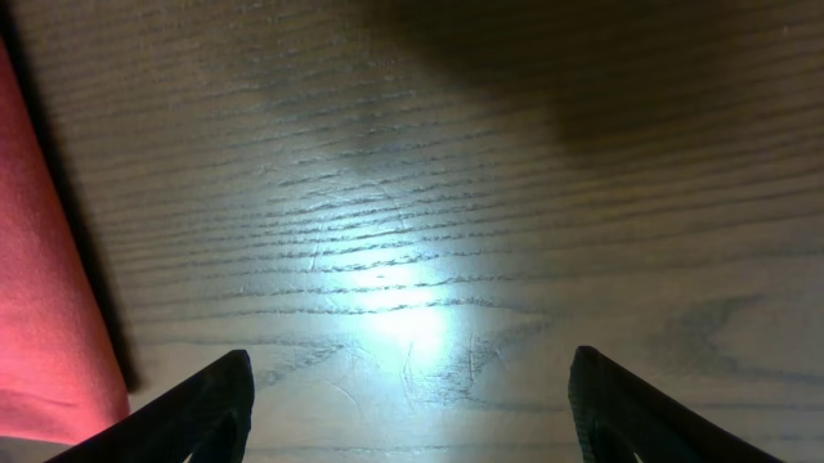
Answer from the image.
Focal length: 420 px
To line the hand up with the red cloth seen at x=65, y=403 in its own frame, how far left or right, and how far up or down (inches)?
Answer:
left by 6.1 in and down by 3.0 in
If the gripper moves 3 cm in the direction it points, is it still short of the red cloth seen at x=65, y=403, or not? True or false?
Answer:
true
